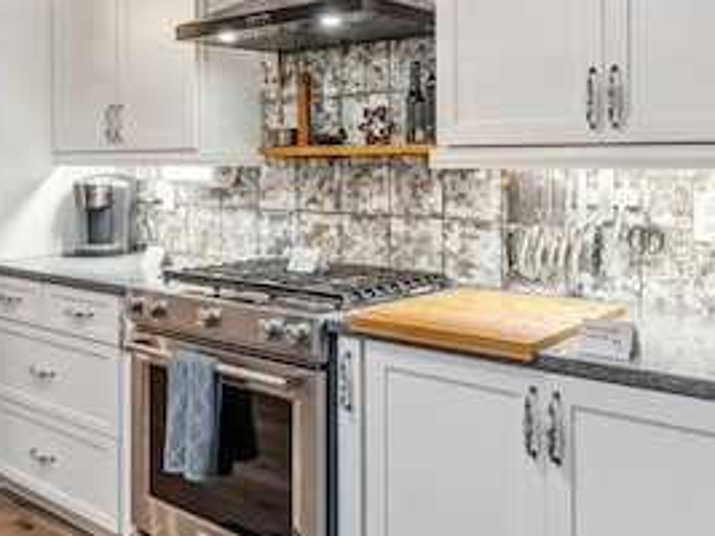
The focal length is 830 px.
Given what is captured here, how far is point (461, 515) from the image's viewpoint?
1957mm

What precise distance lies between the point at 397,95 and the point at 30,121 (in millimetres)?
1679

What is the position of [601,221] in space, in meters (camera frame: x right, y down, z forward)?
(0.67, -0.14, 2.34)

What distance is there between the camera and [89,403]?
2922mm

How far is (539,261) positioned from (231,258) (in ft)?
4.38

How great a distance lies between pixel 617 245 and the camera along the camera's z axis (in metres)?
2.32

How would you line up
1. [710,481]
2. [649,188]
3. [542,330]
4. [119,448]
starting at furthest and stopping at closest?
[119,448], [649,188], [542,330], [710,481]

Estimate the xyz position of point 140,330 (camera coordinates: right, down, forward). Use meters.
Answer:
(-0.68, 0.19, 2.63)

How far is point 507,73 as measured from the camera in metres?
2.11

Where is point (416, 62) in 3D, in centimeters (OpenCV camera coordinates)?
(19, -68, 268)

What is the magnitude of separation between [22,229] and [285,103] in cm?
129

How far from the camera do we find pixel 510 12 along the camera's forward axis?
208 cm

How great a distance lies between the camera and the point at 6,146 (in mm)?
3369

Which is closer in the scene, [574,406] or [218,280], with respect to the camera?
[574,406]

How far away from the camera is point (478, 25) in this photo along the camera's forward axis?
2.14 metres

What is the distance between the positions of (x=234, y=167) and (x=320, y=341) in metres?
1.35

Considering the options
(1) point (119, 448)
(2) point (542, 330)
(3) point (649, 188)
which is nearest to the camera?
(2) point (542, 330)

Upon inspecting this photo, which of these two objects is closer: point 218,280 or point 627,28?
point 627,28

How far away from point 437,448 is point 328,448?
34 cm

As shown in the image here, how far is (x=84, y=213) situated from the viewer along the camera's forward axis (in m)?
3.52

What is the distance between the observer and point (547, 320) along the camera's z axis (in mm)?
2010

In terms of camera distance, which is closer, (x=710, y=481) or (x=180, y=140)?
(x=710, y=481)

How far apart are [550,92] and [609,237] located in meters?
0.50
